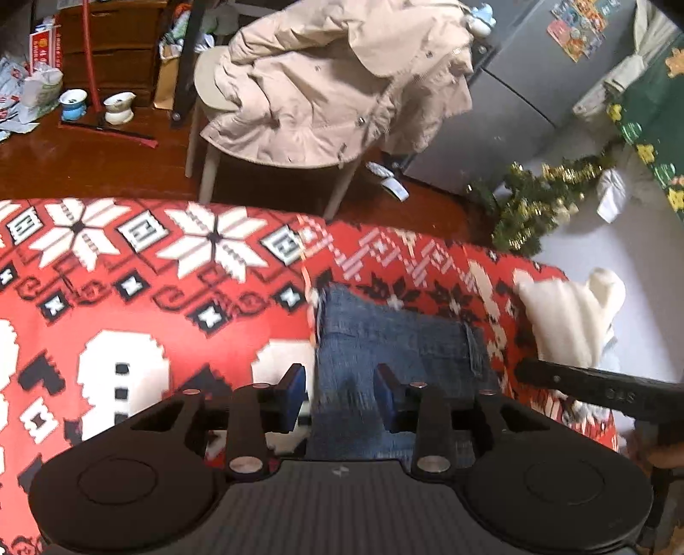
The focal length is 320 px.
From where this photo was taken, how far away is pixel 540,311? Roughly is fine. Tell me briefly.
Roughly 343 millimetres from the viewpoint.
Under 100 millimetres from the camera, pixel 377,469?
yes
Compute the depth of the cream knit garment near 564,324 in camera coordinates. Roughly is fine. Answer in a sentence.
The depth is 315 millimetres.
Which is closer to the camera if you compare the folded jeans near 397,341 and pixel 168,326? Answer in a sentence.
Pretty sure it's pixel 168,326.
How far off is the cream knit garment near 564,324 from the folded jeans near 397,341? Roughly is fine. Tell me briefly.
About 228 millimetres.
